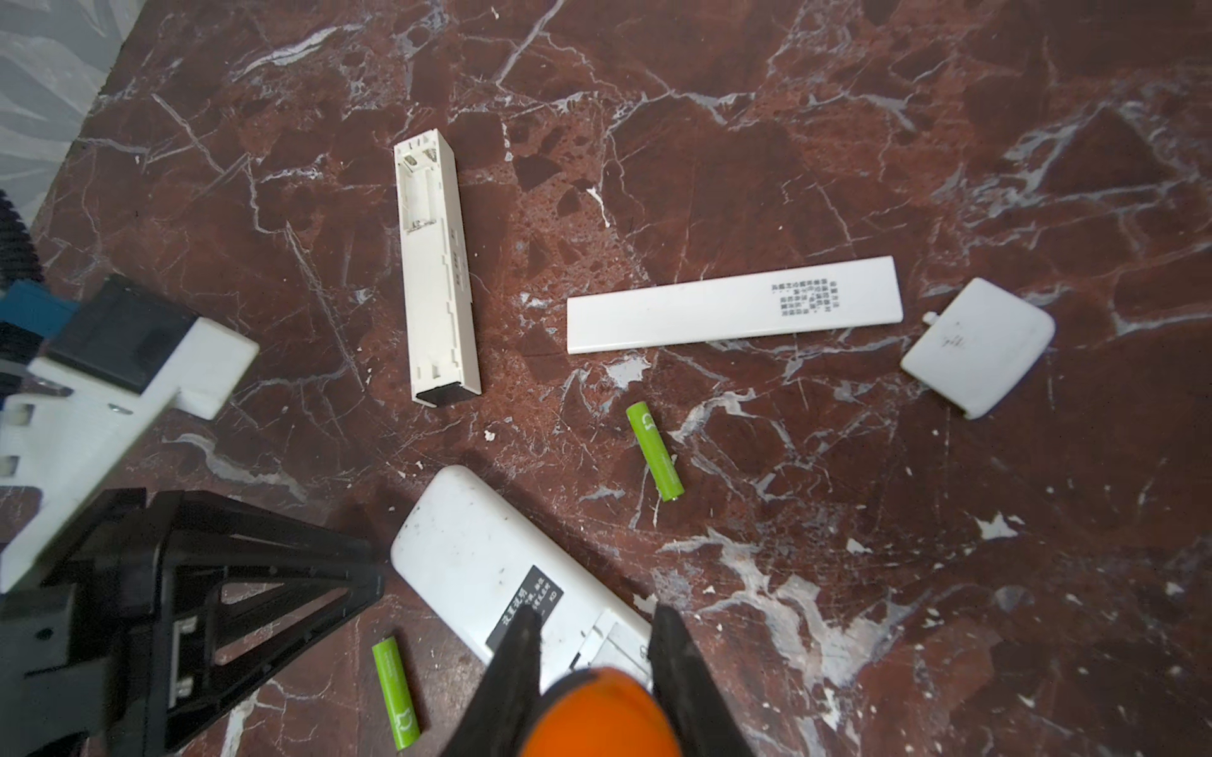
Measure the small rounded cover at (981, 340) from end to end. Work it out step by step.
Real span ≈ 4.9 cm
Edges: (940, 394), (1016, 296)
Apparent span = sqrt((1016 - 940)^2 + (394 - 296)^2) = 124 px
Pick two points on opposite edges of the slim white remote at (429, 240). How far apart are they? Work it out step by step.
Real span ≈ 15.3 cm
Edges: (417, 135), (448, 402)
Apparent span = sqrt((448 - 417)^2 + (402 - 135)^2) = 269 px
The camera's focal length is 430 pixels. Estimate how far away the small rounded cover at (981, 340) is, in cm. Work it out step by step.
Depth = focal length * real span / apparent span = 430 * 4.9 / 124 = 17.0 cm
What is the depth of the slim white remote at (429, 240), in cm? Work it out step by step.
Depth = focal length * real span / apparent span = 430 * 15.3 / 269 = 24.5 cm
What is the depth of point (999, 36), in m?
0.204
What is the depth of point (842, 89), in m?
0.219
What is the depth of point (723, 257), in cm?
21.4
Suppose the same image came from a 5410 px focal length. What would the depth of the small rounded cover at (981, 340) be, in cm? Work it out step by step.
Depth = focal length * real span / apparent span = 5410 * 4.9 / 124 = 213.8 cm
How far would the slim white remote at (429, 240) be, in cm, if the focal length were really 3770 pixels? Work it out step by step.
Depth = focal length * real span / apparent span = 3770 * 15.3 / 269 = 214.4 cm
